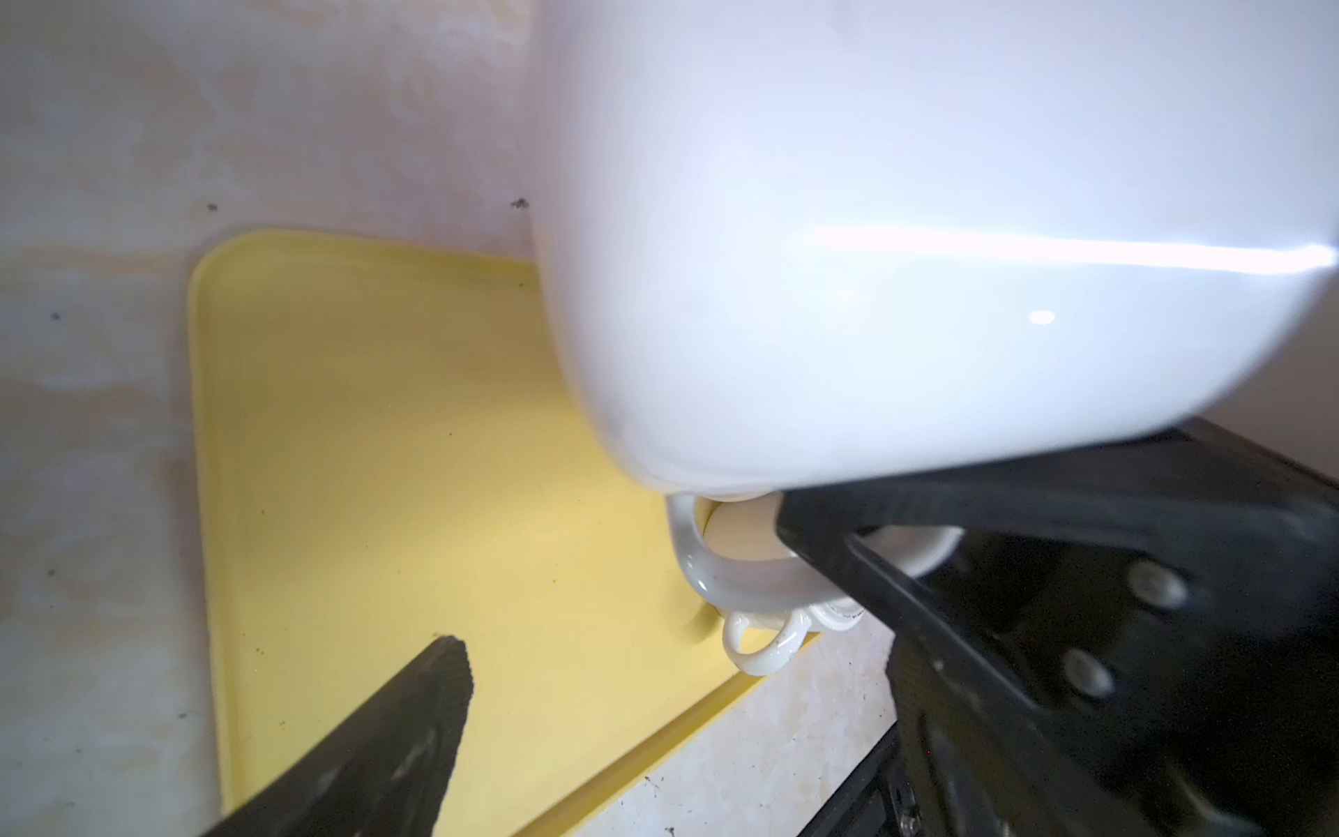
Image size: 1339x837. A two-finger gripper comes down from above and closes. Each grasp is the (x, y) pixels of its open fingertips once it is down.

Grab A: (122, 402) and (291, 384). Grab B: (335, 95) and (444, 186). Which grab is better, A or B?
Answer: A

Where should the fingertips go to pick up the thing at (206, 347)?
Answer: [[160, 363], [262, 359]]

